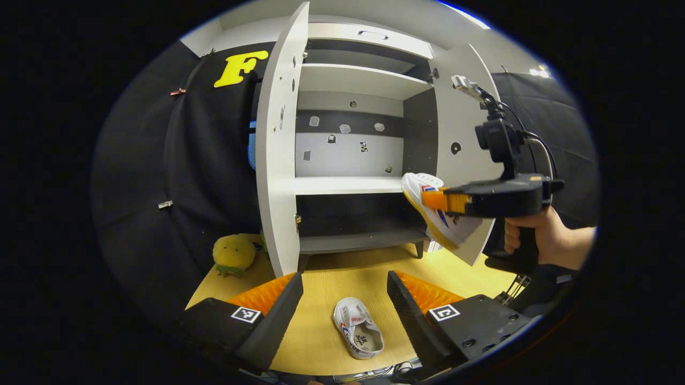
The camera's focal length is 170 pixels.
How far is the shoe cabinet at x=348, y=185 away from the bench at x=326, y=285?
36.3 centimetres
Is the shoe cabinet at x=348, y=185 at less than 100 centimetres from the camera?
yes
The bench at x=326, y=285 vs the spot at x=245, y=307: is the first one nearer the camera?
no
